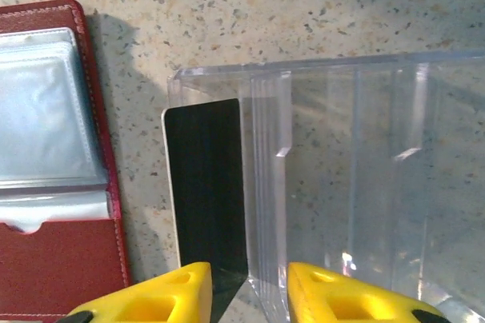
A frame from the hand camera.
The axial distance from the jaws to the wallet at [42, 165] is 6.0 centimeters.
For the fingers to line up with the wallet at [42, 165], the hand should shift 9.5 centimeters to the left.
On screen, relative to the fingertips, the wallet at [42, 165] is higher.
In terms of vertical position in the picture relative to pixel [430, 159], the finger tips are further down.
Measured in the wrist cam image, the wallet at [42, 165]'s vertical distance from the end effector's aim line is 0.7 centimeters up.
